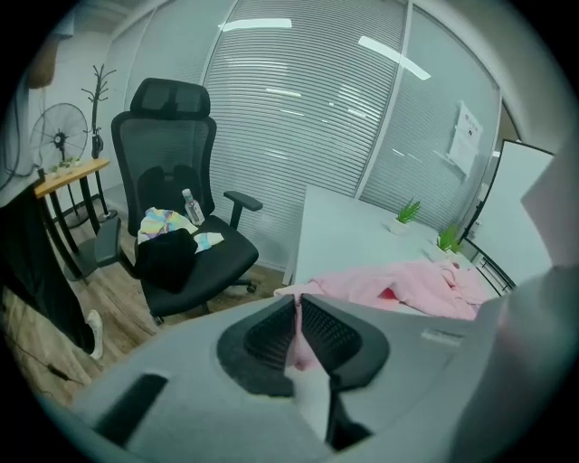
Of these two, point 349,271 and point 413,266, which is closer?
point 349,271

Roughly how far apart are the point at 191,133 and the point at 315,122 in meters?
0.624

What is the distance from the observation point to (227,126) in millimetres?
634

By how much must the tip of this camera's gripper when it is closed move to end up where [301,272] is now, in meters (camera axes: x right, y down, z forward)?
(0.002, 0.004, 0.064)

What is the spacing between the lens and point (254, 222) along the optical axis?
0.915m

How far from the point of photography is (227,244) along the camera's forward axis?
0.611 m

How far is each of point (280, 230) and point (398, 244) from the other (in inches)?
28.11

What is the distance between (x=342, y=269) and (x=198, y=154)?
80.4 cm

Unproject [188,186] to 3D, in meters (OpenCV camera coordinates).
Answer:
(-0.541, -0.217, 0.585)

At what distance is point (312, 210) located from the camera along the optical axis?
379 millimetres

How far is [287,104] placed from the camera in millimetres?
565

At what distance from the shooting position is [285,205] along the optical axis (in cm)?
84.3

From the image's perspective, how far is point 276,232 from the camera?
0.940 metres

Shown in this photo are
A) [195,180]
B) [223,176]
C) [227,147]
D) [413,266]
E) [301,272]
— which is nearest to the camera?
[301,272]

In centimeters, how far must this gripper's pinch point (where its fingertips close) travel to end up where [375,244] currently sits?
26.5

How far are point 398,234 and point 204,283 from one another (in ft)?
2.311

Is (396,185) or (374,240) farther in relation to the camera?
(396,185)

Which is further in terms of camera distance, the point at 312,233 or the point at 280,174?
the point at 280,174

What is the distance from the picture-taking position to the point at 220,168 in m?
0.760

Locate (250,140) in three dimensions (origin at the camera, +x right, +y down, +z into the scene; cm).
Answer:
(-24.6, -49.7, 67.1)

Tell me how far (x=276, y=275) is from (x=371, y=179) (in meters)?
0.984

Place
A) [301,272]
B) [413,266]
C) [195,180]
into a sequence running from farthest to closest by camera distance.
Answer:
[195,180] → [413,266] → [301,272]

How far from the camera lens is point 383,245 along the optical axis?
0.988 feet

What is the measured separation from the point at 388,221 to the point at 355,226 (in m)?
0.283

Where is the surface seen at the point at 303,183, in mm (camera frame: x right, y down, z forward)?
(56, -266, 767)

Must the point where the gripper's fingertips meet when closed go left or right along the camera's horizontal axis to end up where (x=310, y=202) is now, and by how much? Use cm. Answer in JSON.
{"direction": "right", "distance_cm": 4.7}

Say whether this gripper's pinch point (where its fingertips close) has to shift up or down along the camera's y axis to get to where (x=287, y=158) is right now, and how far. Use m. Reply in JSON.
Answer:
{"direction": "up", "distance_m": 0.444}
